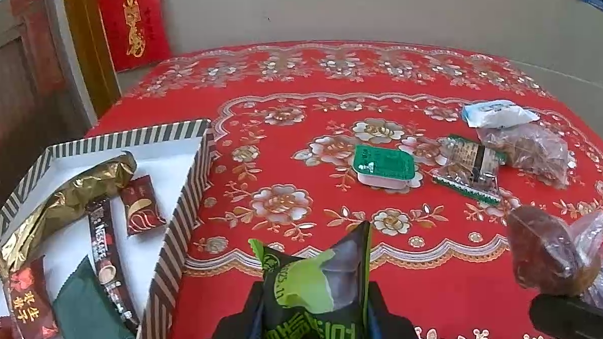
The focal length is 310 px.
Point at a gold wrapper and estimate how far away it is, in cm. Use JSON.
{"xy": [110, 175], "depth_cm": 23.5}
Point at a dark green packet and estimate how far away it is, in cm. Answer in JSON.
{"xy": [315, 300], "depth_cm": 9.0}
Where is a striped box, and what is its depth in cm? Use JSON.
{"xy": [153, 334], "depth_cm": 14.0}
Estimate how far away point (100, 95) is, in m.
0.578
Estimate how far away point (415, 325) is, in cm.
17.1
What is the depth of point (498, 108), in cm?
25.8
